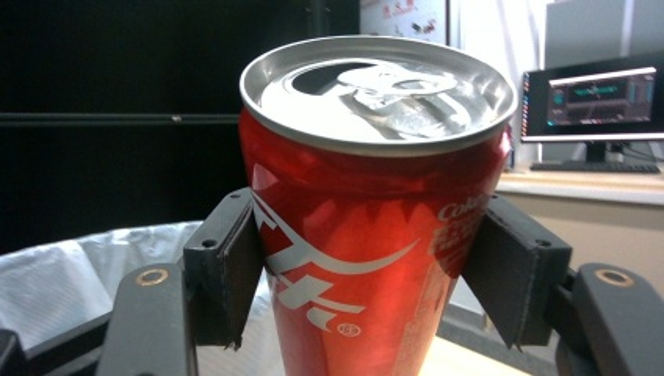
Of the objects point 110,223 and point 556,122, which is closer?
point 110,223

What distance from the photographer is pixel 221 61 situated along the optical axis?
1.384 m

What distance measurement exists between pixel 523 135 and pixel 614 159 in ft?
1.266

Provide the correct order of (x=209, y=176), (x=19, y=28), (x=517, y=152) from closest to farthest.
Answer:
(x=19, y=28) < (x=209, y=176) < (x=517, y=152)

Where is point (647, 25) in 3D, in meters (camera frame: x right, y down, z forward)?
(1.390, -0.712, 1.494)

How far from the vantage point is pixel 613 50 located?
1.584 metres

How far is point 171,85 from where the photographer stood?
1270 millimetres

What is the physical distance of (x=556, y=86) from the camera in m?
1.556

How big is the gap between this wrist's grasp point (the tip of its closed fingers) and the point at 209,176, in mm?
1411

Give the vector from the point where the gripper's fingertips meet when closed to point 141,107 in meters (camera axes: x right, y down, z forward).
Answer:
(-0.687, -0.294, 1.098)

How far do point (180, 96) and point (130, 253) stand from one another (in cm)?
112.5

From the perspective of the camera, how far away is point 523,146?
168.5cm

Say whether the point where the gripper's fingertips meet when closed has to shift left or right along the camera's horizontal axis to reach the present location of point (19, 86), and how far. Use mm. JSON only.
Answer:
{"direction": "left", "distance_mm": 922}

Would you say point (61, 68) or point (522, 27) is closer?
point (61, 68)

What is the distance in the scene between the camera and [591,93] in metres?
1.471

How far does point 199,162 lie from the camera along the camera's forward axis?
138.6 centimetres

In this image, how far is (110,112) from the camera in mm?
1150

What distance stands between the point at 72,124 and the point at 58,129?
40 mm

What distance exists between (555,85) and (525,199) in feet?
1.969

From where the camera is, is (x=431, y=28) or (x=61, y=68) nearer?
(x=61, y=68)

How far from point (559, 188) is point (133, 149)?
1.581m

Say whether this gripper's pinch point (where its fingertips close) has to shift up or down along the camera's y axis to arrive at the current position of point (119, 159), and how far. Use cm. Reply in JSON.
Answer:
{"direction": "up", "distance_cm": 10.7}

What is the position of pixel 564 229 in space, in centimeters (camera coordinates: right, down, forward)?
(89.5, 16.1, 129.8)

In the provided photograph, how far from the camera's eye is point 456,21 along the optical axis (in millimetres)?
1403

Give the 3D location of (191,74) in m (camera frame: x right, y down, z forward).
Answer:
(-0.540, -0.438, 1.313)

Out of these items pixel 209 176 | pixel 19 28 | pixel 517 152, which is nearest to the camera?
pixel 19 28

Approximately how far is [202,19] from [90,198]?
77.3cm
